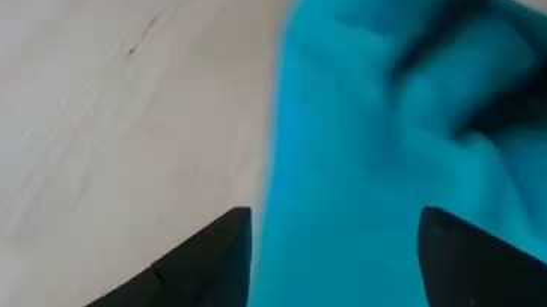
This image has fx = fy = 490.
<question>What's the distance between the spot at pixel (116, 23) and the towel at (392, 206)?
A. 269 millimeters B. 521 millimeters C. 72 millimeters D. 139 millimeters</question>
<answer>D. 139 millimeters</answer>
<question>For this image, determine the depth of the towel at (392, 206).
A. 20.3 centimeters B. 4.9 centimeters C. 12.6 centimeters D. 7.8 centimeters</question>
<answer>A. 20.3 centimeters</answer>
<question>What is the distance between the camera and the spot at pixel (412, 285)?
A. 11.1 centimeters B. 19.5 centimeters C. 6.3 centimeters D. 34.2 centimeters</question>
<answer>B. 19.5 centimeters</answer>
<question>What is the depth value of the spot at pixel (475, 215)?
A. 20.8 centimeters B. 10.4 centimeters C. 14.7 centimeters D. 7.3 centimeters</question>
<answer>A. 20.8 centimeters</answer>
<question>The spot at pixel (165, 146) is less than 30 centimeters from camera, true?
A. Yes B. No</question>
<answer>A. Yes</answer>
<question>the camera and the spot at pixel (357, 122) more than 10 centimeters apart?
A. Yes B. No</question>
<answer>A. Yes</answer>
